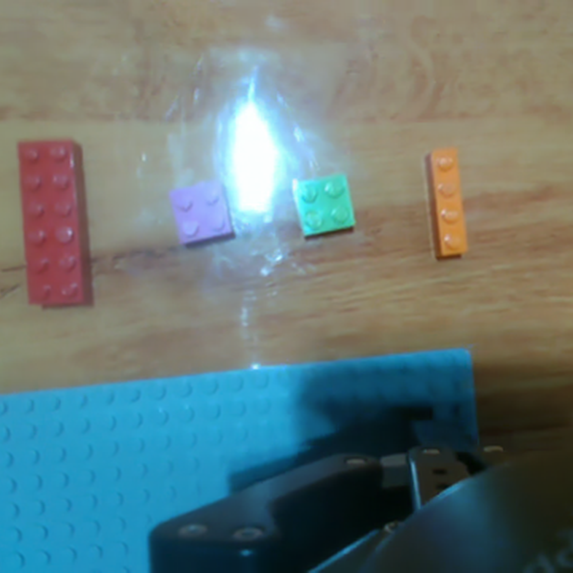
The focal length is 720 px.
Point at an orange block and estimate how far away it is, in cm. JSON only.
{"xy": [444, 169], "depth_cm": 22.3}
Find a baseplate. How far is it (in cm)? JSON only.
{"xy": [16, 483], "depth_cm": 22.3}
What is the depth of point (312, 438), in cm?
22.7
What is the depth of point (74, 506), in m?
0.224
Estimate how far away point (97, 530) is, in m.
0.224
